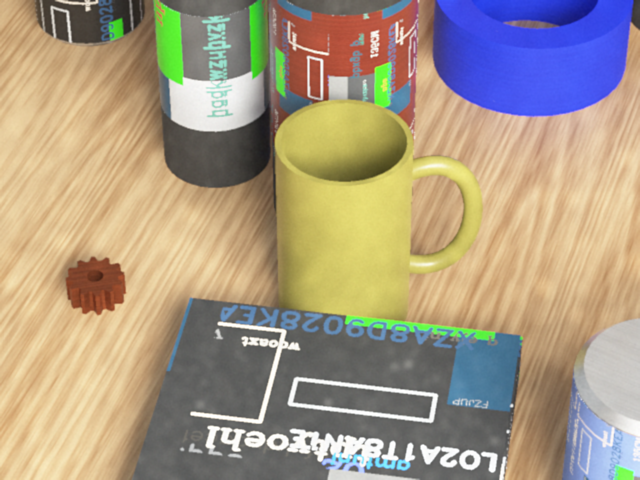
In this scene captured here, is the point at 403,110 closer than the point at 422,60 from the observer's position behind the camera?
Yes

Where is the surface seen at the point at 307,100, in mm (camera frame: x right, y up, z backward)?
(-6, 71, -1074)

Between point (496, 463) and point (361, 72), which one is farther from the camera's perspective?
point (361, 72)

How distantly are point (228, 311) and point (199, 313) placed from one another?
0.57 inches

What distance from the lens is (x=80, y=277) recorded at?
43.08 inches

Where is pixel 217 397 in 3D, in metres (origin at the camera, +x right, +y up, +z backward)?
(-0.049, -0.075, -1.010)

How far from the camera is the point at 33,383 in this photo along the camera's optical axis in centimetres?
105.6

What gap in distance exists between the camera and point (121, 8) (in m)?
1.256

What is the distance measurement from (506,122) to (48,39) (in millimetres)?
283

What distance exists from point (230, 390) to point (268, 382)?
1.9 cm

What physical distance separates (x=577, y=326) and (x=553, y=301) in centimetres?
2.2

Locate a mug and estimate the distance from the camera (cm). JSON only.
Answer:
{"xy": [356, 221], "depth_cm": 101.5}

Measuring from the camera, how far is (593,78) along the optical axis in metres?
1.211

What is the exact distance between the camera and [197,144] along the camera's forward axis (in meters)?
1.151

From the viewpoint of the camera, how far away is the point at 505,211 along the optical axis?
3.785 ft

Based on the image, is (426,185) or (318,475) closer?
(318,475)

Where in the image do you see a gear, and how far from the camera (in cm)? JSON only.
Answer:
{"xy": [96, 285], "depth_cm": 109.0}

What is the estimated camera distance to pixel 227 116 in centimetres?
113.8

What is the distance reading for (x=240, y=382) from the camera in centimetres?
101.7
